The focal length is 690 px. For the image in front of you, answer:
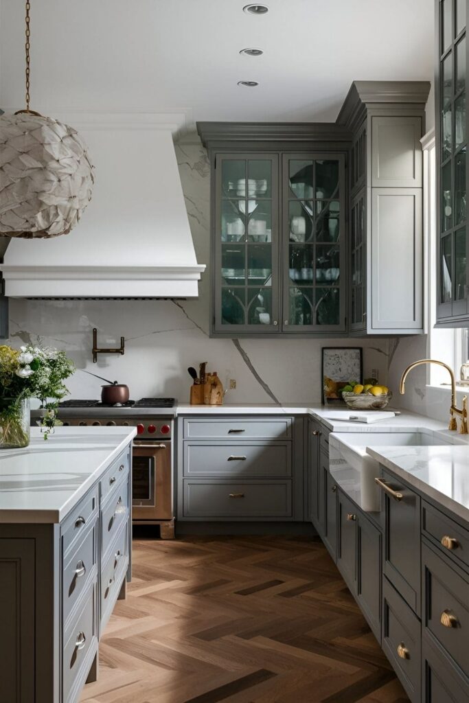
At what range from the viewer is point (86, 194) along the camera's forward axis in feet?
7.80

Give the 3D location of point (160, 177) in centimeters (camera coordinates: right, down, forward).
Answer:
(-52, -121, 477)

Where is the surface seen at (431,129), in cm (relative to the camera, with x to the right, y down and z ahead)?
(117, -131, 406)

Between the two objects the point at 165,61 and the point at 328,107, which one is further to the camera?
the point at 328,107

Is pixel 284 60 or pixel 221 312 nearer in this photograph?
pixel 284 60

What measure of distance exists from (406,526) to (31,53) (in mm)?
3113

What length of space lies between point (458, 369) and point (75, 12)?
110 inches

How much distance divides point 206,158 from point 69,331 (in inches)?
65.9

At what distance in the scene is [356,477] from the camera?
288cm

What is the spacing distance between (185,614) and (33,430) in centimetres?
115

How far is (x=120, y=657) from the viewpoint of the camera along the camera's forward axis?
2822 millimetres

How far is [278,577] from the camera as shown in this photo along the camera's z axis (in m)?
3.83

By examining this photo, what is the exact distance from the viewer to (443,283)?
9.37 ft

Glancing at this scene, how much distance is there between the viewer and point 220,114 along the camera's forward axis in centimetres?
470

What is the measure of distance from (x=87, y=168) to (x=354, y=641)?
7.36ft

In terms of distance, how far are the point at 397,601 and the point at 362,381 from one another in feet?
9.42

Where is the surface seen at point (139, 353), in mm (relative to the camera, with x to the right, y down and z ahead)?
(-722, 13, 5191)

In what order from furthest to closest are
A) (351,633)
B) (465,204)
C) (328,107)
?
(328,107)
(351,633)
(465,204)

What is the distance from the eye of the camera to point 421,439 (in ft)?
11.9

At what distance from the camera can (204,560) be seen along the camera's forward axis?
4.14 metres

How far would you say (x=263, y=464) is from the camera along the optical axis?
466cm

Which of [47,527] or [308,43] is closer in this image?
[47,527]

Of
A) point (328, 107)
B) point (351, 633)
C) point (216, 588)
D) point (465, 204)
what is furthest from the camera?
point (328, 107)
